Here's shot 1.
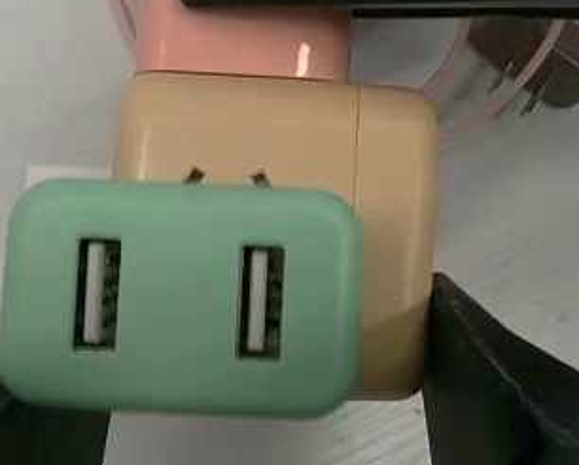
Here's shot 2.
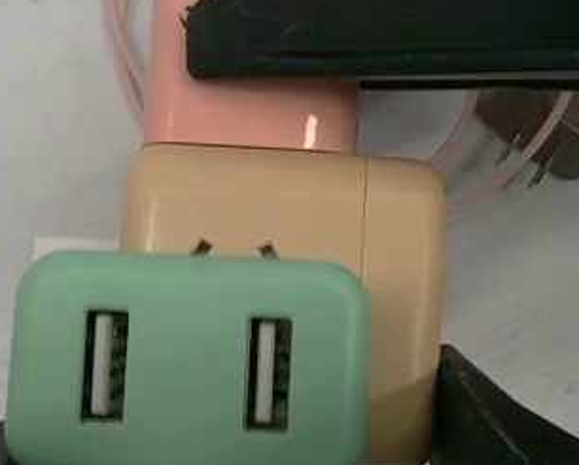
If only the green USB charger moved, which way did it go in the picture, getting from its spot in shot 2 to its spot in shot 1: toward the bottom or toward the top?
toward the top

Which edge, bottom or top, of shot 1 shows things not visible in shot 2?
bottom

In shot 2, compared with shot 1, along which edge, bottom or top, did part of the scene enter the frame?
top

